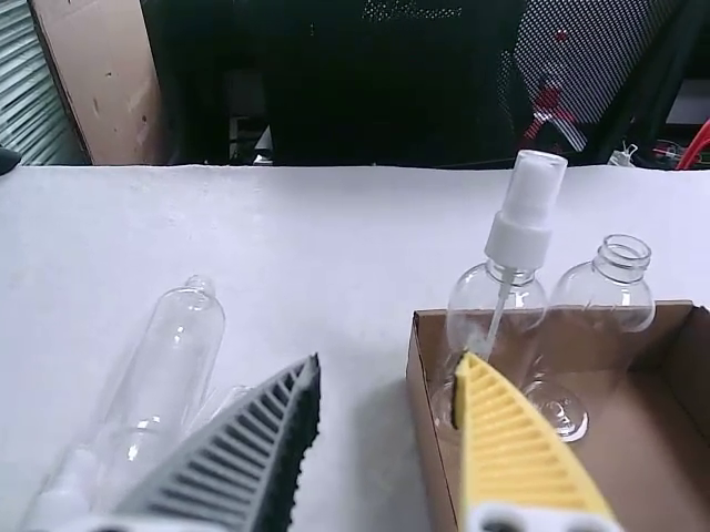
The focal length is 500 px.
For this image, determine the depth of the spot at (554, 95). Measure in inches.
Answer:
roughly 22.5 inches
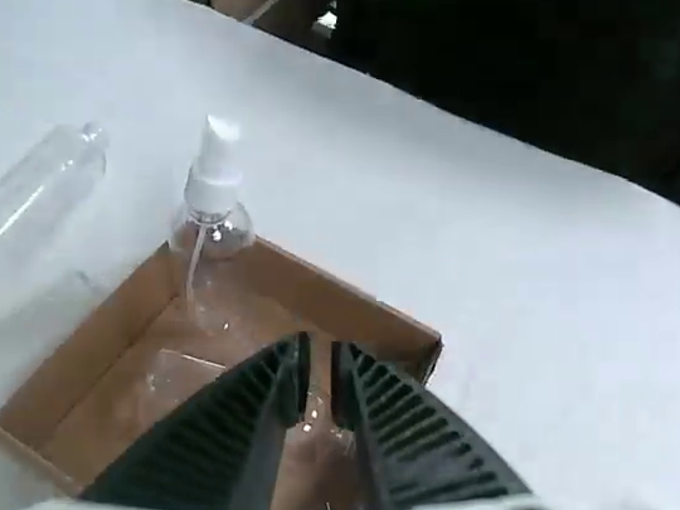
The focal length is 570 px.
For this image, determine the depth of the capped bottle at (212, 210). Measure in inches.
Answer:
roughly 10.0 inches
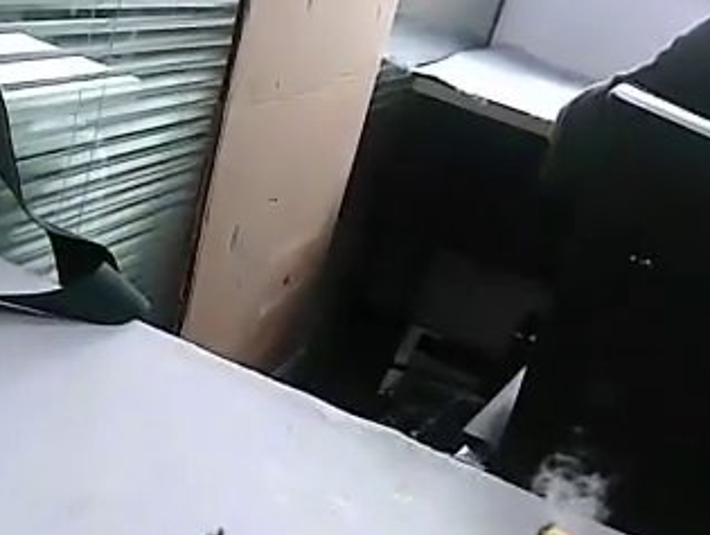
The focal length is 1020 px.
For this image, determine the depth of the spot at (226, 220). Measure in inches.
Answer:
roughly 43.7 inches
